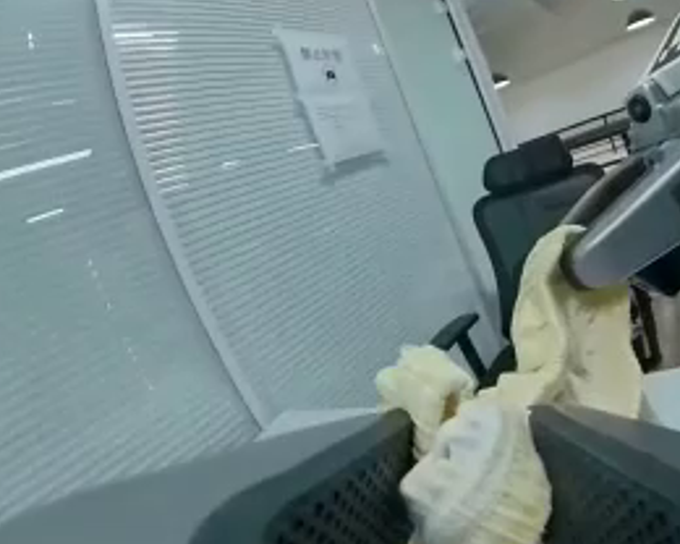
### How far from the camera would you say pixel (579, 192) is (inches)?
43.8

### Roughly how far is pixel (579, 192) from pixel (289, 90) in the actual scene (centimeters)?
98.5

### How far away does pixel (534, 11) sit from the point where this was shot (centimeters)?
314.2

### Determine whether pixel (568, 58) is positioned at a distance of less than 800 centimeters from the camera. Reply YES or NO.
YES

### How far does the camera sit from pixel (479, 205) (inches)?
54.4

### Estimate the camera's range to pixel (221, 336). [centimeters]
89.2

